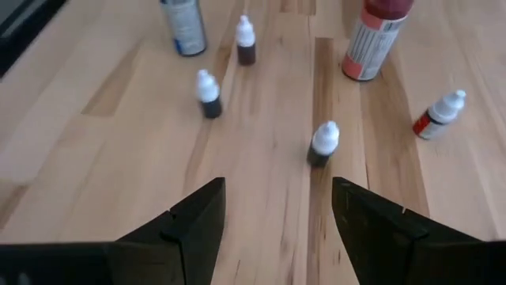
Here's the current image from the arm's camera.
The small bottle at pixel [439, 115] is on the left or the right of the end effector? Confirmed: right.
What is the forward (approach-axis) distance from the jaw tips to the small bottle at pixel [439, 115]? Looks like 9.3 centimetres.
